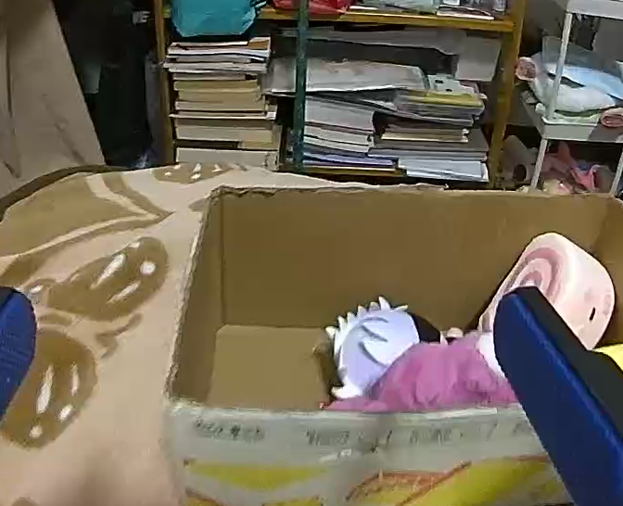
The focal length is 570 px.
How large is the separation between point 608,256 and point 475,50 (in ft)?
2.823

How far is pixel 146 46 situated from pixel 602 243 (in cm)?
97.0

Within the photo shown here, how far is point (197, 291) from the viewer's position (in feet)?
0.848

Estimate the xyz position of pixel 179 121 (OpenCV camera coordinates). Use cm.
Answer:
(-26.0, -25.5, 108.2)

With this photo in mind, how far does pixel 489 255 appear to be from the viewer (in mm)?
333

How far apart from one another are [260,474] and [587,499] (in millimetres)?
165

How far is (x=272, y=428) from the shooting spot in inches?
7.70

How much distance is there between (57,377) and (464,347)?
0.252 meters

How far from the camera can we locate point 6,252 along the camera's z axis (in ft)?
1.448

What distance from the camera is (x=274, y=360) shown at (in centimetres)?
34.5

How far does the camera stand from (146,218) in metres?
0.485

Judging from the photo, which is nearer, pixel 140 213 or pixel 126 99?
pixel 140 213

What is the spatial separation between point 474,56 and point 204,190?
0.772 metres

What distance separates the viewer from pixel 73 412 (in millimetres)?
316

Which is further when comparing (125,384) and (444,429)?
(125,384)

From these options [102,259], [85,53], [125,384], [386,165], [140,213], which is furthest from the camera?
[386,165]

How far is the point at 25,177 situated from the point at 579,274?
1.039 metres

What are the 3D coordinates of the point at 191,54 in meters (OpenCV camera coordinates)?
(-0.218, -0.357, 0.976)

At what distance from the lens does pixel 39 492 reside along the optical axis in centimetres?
26.8

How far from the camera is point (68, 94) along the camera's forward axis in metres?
0.956

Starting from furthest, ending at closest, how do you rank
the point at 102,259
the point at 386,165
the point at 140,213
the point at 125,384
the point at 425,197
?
the point at 386,165, the point at 140,213, the point at 102,259, the point at 125,384, the point at 425,197

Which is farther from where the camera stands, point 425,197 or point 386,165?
point 386,165

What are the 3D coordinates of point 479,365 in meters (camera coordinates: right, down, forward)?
(0.065, 0.046, 0.215)
